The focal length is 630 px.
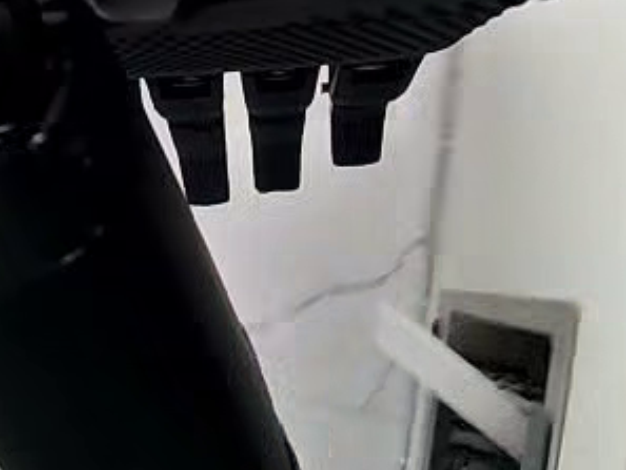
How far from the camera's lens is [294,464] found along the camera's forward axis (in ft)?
0.322

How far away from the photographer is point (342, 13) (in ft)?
0.226

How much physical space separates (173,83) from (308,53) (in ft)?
0.182

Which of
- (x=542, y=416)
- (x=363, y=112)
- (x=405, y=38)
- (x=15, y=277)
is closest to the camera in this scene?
(x=15, y=277)

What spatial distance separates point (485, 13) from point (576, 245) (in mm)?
337

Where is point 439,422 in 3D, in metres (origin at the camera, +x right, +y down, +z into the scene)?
(0.118, 0.180, 0.641)

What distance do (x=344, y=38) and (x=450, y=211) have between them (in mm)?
659

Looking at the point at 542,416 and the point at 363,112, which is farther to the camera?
the point at 542,416

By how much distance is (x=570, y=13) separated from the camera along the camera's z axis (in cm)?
45.0

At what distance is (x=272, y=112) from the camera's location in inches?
6.48

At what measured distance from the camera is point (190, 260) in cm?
7.1

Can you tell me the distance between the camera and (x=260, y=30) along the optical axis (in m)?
0.072

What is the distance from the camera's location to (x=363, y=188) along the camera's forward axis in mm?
792

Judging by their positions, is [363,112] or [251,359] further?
[363,112]

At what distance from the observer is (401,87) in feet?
0.478

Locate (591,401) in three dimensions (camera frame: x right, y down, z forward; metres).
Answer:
(0.133, 0.081, 0.340)

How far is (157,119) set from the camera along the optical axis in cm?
29.1

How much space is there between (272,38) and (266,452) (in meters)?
0.053

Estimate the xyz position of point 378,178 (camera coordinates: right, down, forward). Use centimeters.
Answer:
(7.6, -6.9, 79.3)

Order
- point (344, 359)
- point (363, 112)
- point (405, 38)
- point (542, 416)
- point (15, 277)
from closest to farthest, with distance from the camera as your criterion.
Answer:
point (15, 277), point (405, 38), point (363, 112), point (542, 416), point (344, 359)

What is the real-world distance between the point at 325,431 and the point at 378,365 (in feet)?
0.330

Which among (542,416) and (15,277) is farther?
(542,416)
